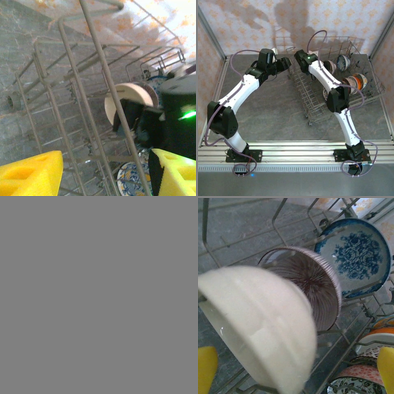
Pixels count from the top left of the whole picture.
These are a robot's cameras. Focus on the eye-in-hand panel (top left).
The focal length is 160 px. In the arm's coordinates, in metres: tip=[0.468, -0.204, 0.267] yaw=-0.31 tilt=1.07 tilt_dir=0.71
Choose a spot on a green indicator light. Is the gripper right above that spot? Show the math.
Green indicator light: at (188, 114)
Going straight down, the gripper lands at: (2, 161)
Gap right in the image ≈ 0.050 m
Gap up in the image ≈ 0.029 m
Image right, in the arm's axes = (cos(yaw), sin(yaw)) = (cos(-0.31), sin(-0.31)) = (0.952, -0.305)
Image up, in the arm's axes = (-sin(yaw), cos(yaw)) = (0.305, 0.952)
Move = gap right × image right + gap up × image up = 0.050 × (0.952, -0.305) + 0.029 × (0.305, 0.952) = (0.056, 0.012) m
Target = tip + move = (0.468, -0.204) + (0.056, 0.012) = (0.524, -0.192) m
Distance to move = √(0.056² + 0.012²) = 0.057 m
Lined up (within 0.02 m)? 0.057 ≥ 0.02, so no
